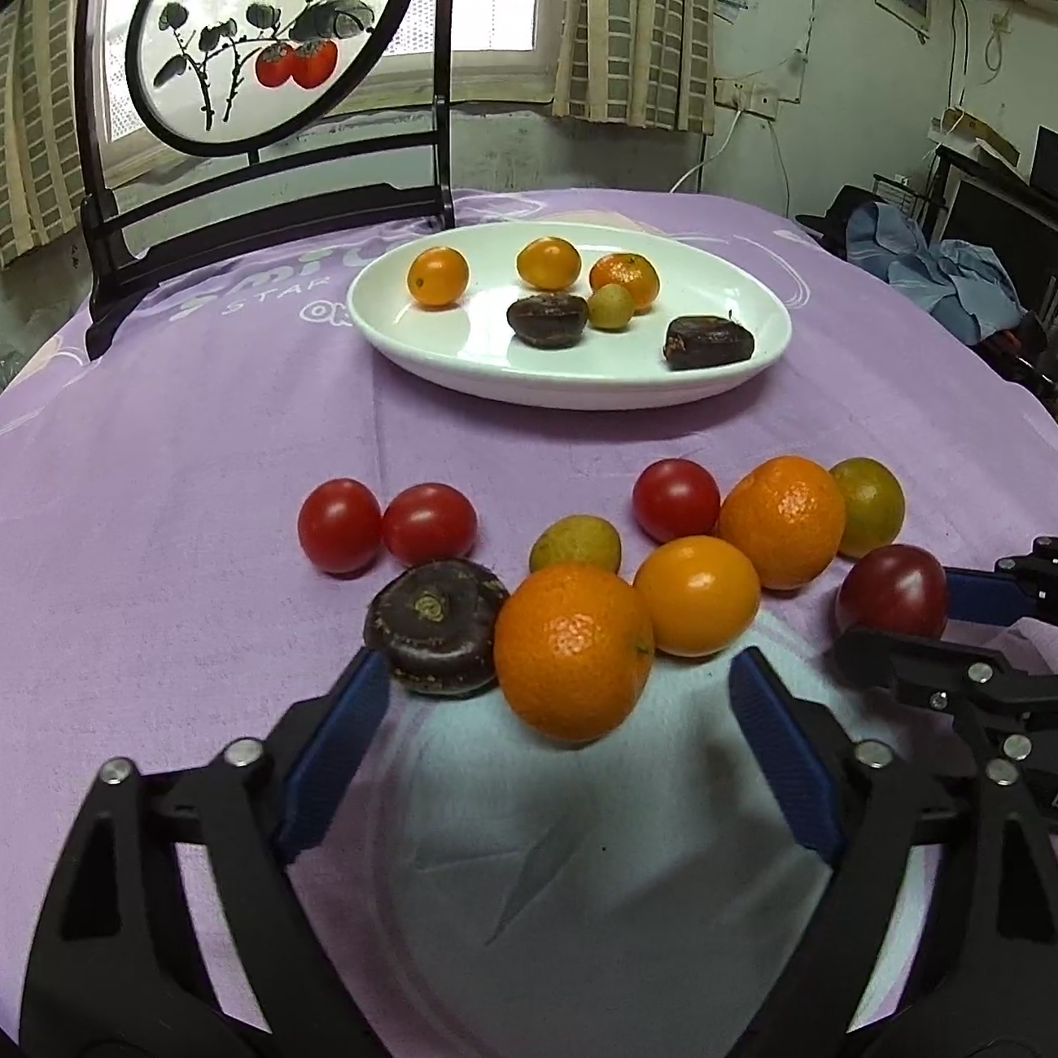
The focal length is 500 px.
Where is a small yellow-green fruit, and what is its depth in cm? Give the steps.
Pixel: (575, 545)
Opposite edges: (534, 543), (621, 544)
Size in pixels = sqrt((621 - 534)^2 + (544 - 543)^2) = 87 px
Physical size: about 2.6 cm
Depth = focal length * physical size / size in pixels = 500 * 2.6 / 87 = 14.9 cm
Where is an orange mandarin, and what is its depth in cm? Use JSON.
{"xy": [572, 651], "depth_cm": 10.4}
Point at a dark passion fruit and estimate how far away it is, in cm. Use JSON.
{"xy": [436, 627], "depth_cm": 12.6}
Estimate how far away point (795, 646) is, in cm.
14.6
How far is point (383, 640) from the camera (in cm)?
12.1
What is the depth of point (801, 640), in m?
0.148
